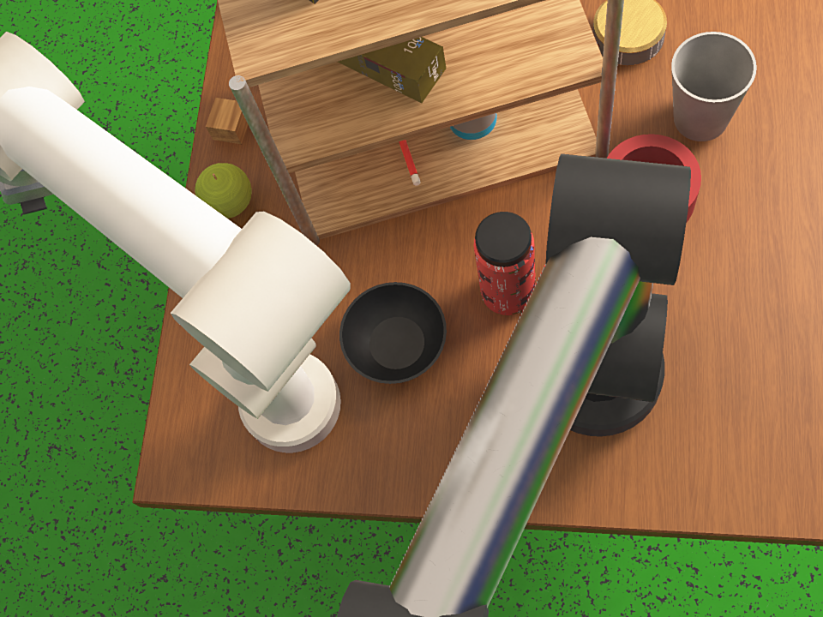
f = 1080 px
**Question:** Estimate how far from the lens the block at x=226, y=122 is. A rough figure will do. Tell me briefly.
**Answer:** Roughly 1292 mm from the viewpoint.

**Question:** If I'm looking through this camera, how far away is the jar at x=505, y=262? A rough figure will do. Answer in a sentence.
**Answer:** It's 1061 mm away.

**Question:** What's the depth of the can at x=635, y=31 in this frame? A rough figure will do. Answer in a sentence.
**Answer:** The can at x=635, y=31 sits about 1266 mm away.

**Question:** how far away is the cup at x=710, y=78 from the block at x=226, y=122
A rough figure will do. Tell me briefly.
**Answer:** Approximately 566 mm.

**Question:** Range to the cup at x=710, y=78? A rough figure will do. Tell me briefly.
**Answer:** 1233 mm from the camera.

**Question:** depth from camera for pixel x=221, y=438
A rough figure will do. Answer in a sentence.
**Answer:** It's roughly 1182 mm from the lens.

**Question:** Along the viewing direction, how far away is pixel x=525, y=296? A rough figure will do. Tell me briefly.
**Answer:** 1154 mm from the camera.

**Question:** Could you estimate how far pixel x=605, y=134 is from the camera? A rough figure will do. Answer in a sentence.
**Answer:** It's roughly 1190 mm from the lens.

